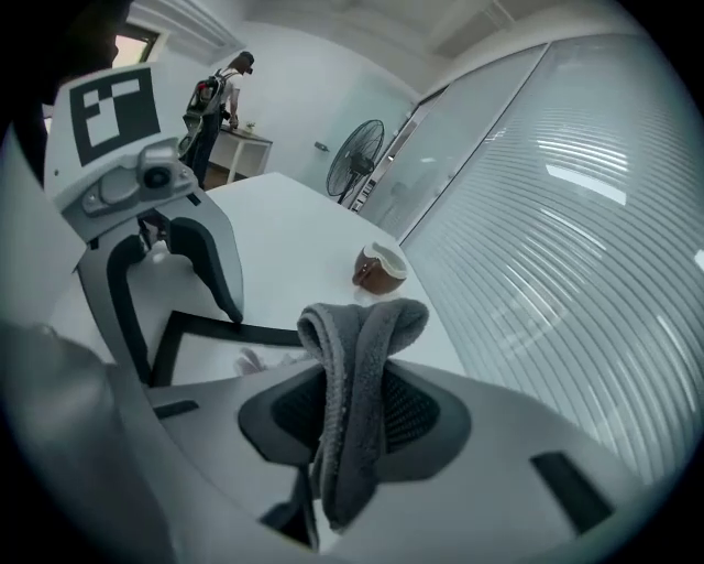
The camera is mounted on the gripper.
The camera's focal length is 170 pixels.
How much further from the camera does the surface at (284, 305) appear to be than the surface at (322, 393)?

Around 12.0 cm

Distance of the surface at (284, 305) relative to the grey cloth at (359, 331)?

Around 13.4 cm

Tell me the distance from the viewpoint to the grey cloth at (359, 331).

Around 7.7 cm

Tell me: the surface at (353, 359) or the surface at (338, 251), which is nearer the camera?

The surface at (353, 359)

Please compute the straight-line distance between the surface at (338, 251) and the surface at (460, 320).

Around 35.0 cm

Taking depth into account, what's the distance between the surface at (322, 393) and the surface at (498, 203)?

Around 58.5 cm

